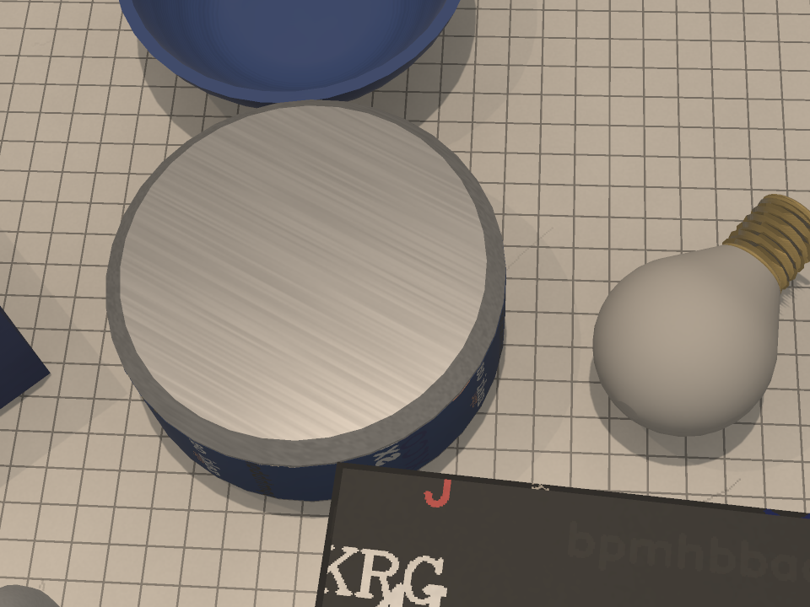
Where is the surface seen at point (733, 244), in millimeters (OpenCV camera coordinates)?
(70, -13, 298)

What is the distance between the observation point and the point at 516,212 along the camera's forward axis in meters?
0.332

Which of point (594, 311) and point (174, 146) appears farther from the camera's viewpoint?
point (174, 146)

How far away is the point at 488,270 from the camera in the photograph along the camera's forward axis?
0.288 meters

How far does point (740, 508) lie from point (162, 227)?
187 mm

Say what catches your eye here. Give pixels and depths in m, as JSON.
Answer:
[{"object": "can", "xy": [309, 296], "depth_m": 0.288}]

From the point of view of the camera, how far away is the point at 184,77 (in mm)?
318

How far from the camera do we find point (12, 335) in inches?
11.74

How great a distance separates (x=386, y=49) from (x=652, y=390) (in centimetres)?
11.6

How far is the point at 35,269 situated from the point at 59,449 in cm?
4.6

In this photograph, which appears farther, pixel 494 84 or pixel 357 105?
pixel 494 84

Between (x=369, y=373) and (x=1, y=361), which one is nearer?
(x=369, y=373)

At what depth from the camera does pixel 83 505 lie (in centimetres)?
30.9

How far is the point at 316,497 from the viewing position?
299mm

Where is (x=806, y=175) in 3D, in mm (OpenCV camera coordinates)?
(95, -30, 332)

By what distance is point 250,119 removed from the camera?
0.306 meters

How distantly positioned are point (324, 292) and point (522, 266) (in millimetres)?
59

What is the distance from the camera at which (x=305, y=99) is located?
31.4 cm
